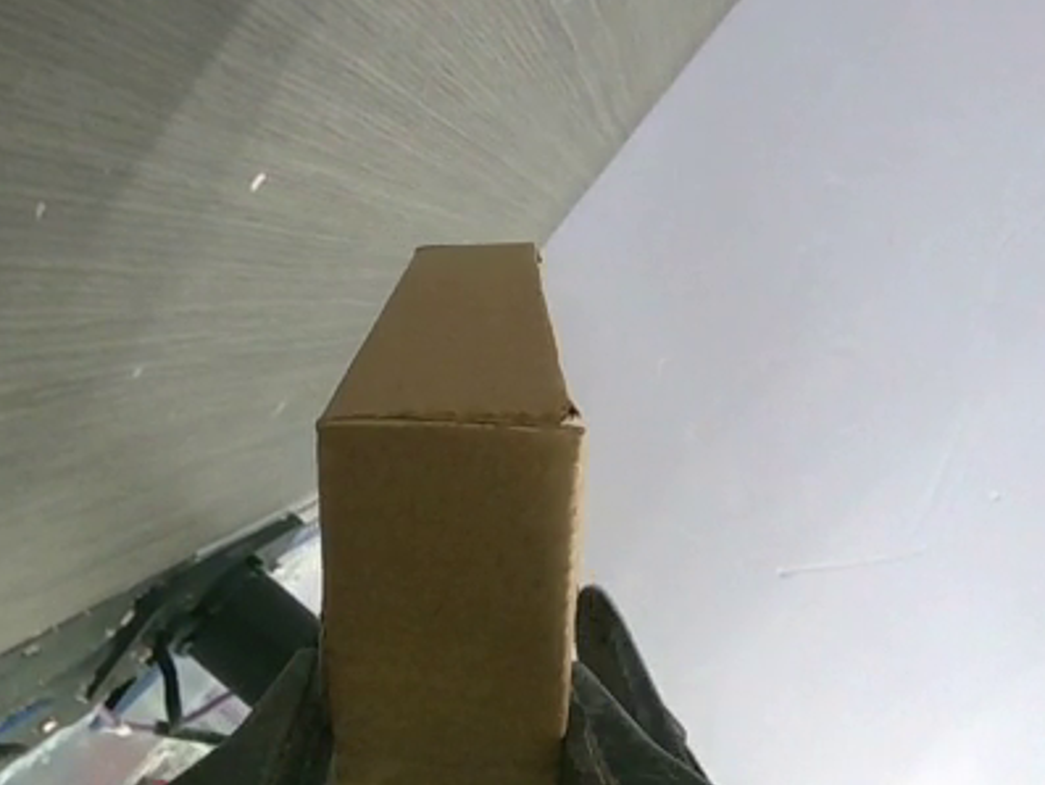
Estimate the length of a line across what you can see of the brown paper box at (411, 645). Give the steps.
Real size ≈ 2.5 cm
Edges: (325, 645), (569, 645)
Apparent size = 569 - 325 = 244 px
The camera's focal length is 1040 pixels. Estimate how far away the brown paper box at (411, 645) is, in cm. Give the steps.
Depth = focal length × real size / apparent size = 1040 × 2.5 / 244 = 10.7 cm
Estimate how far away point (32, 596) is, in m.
0.346
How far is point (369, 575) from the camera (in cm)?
10.3
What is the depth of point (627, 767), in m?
0.093
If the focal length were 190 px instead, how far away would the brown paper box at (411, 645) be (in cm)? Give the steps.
Depth = focal length × real size / apparent size = 190 × 2.5 / 244 = 1.9 cm
